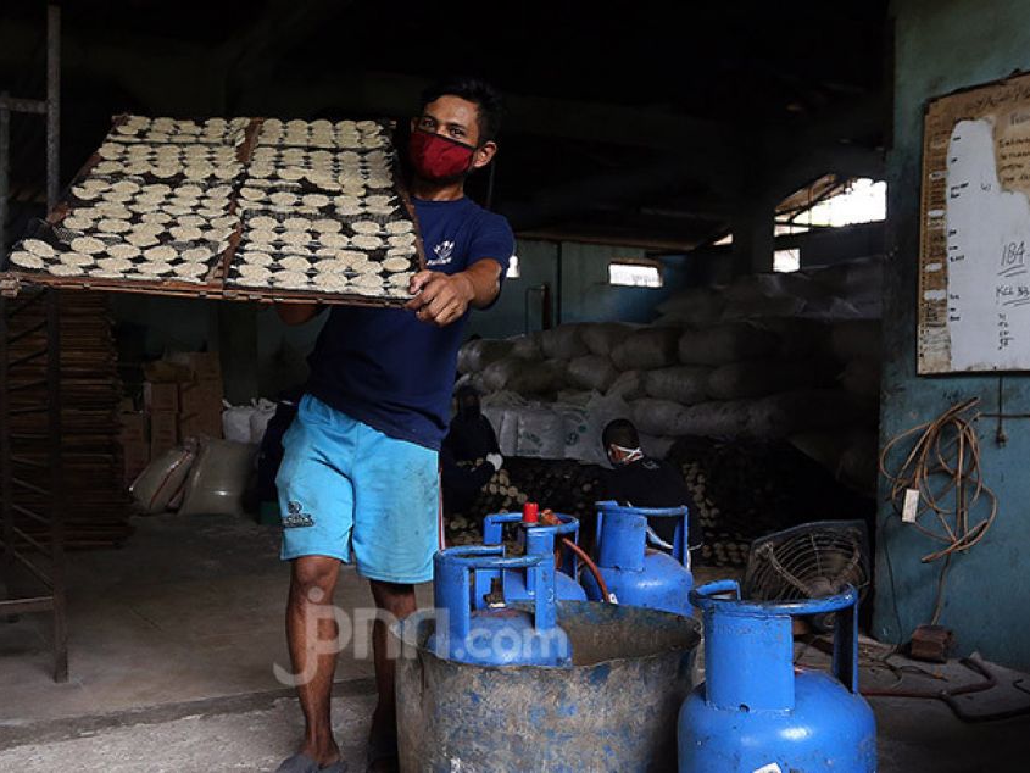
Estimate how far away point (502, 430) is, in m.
7.398
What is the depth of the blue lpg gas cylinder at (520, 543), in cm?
288.9
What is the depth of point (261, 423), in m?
8.375
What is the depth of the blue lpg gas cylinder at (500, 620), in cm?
235.9
